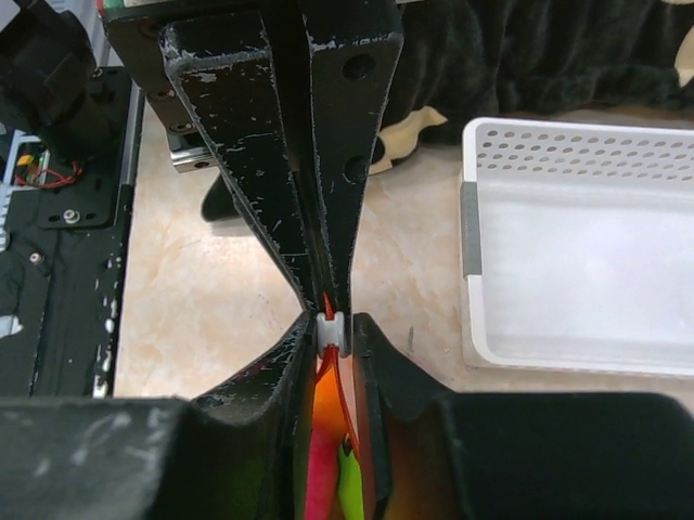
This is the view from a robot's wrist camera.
In this picture, how far from the camera is point x=336, y=183? -> 12.4 cm
From where this photo was taken, how far away is point x=176, y=192? -> 43.0 cm
Given point x=279, y=385 and point x=488, y=230, return the one farther from the camera. -> Point x=488, y=230
For point x=77, y=69 and point x=272, y=180, which is farther from the camera? -> Point x=77, y=69
Depth reading at point x=512, y=47? -> 36.7 cm
Any idea how far point x=176, y=192 is from point x=279, y=385? -> 39.3 cm
